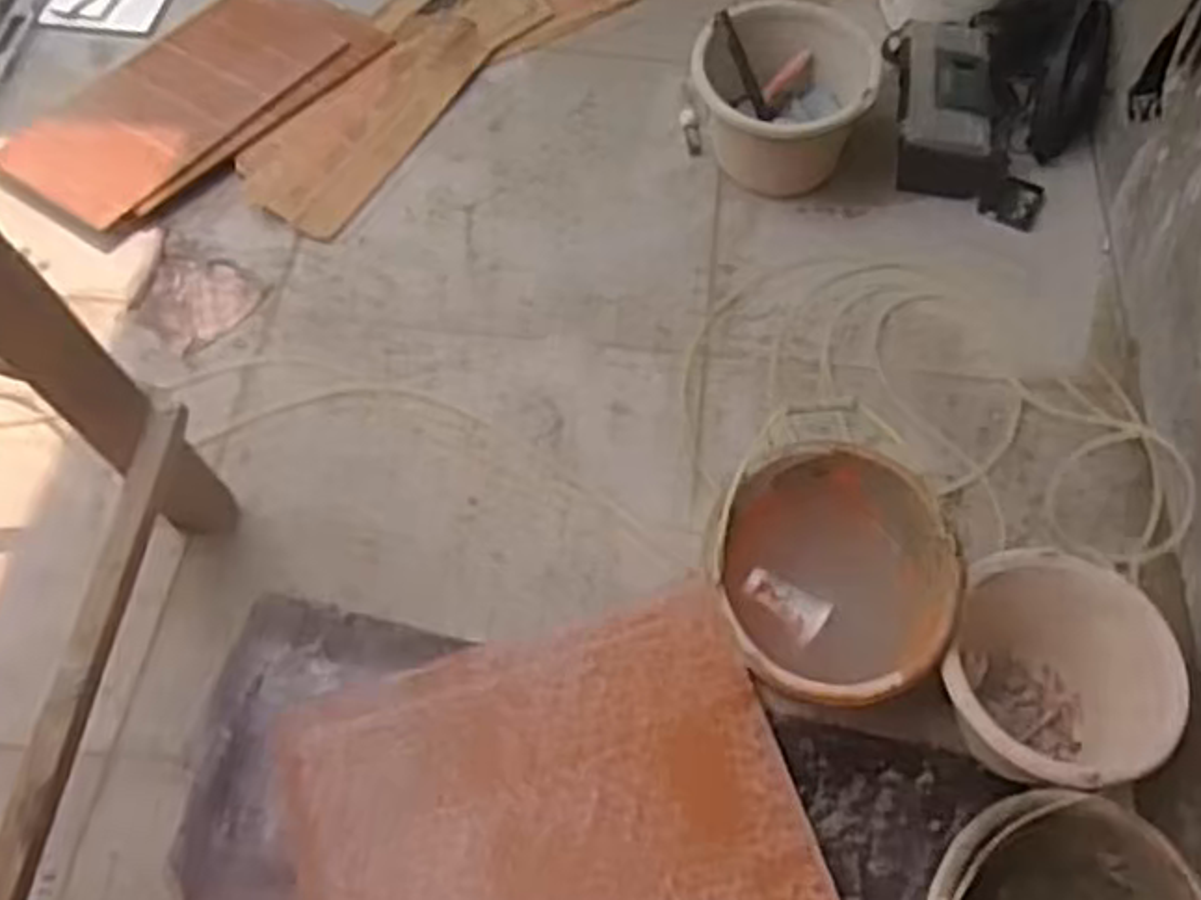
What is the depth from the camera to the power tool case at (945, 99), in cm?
187.5
